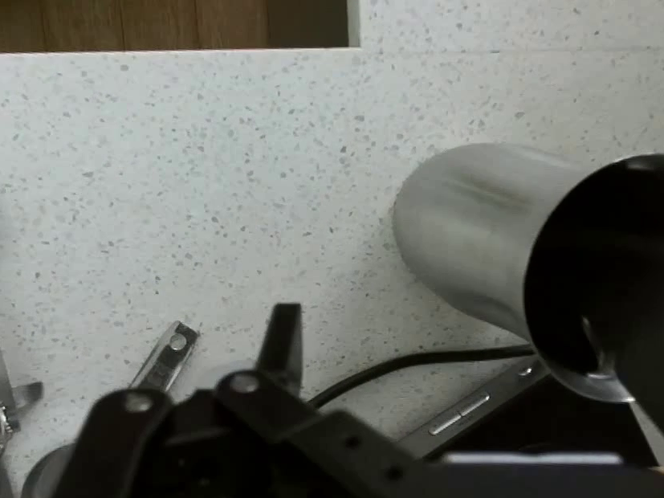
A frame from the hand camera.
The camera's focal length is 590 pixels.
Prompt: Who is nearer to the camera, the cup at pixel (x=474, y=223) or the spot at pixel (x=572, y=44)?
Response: the cup at pixel (x=474, y=223)

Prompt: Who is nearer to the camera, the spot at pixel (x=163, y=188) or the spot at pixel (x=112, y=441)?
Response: the spot at pixel (x=112, y=441)

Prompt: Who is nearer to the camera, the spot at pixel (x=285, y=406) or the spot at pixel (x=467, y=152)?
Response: the spot at pixel (x=285, y=406)

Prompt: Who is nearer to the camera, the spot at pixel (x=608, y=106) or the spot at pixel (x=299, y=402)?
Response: the spot at pixel (x=299, y=402)

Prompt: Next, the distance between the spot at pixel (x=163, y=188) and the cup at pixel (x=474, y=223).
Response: about 16.4 centimetres

